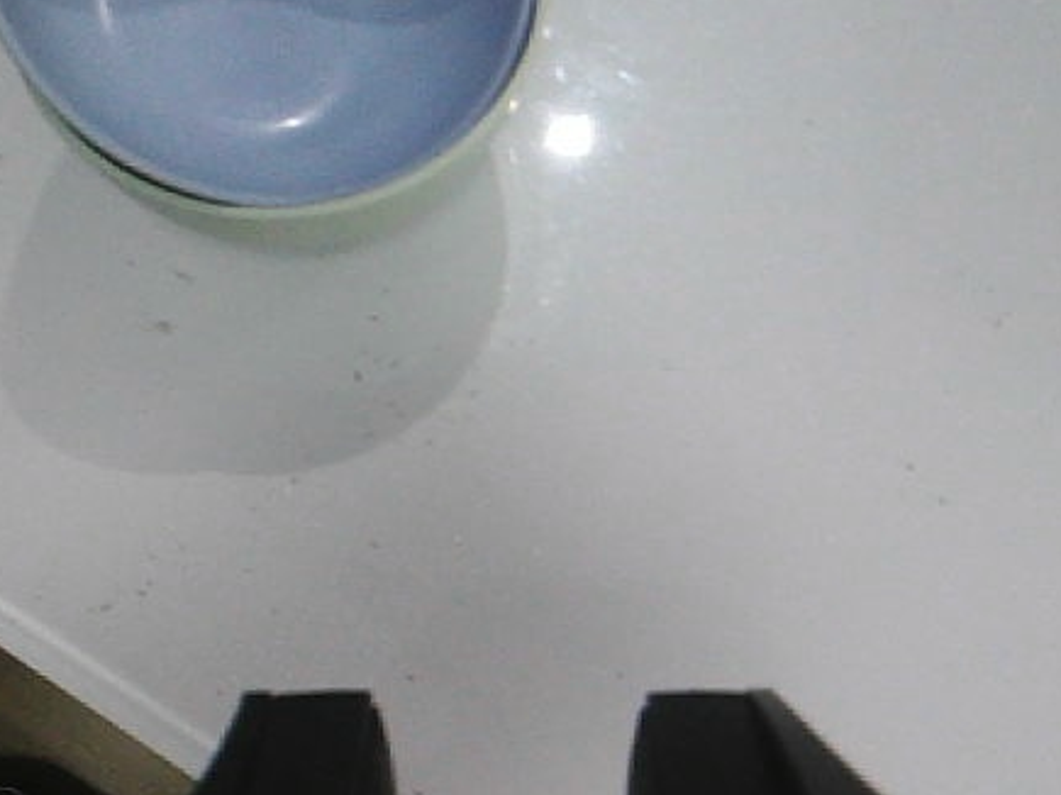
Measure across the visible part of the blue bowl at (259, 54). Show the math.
Actual size ≈ 12.0 cm
Edges: (13, 54), (520, 54)
Size in the image = 520 − 13 = 507 px
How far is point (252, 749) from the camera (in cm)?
10.1
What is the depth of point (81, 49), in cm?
31.8
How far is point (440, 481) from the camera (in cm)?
32.6
